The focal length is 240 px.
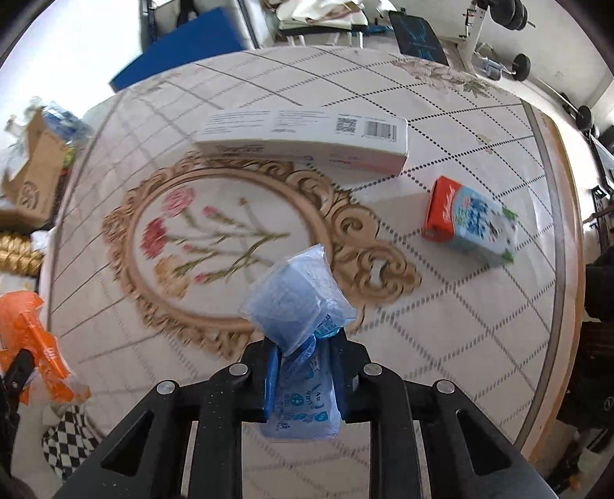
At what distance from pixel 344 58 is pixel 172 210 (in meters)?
0.272

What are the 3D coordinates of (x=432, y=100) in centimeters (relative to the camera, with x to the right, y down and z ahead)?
(13.5, -16.3, 19.7)

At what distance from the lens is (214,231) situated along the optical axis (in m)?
0.199

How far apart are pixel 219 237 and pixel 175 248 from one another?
49 millimetres

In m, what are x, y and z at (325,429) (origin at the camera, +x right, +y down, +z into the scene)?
(0.008, 0.073, 0.078)

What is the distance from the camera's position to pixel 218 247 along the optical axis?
0.195 m

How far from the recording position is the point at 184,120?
244mm

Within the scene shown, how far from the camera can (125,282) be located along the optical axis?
0.206m

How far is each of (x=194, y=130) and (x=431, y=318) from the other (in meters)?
0.305

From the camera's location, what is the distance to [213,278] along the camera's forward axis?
190mm

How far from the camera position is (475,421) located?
0.042 metres

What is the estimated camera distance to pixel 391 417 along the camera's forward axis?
1.97 inches

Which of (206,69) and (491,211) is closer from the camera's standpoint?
(491,211)

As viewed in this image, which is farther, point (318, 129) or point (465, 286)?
point (318, 129)

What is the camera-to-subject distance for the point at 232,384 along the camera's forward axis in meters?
0.065

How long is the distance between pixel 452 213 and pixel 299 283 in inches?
5.75

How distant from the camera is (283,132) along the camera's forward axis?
0.201m

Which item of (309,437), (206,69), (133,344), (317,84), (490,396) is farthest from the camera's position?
(206,69)

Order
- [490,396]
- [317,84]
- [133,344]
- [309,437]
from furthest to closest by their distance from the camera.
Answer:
1. [317,84]
2. [133,344]
3. [490,396]
4. [309,437]

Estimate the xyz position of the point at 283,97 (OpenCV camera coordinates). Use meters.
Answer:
(-0.025, -0.166, 0.223)

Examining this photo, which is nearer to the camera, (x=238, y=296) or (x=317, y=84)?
(x=238, y=296)

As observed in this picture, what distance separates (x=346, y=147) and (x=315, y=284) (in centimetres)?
14.3
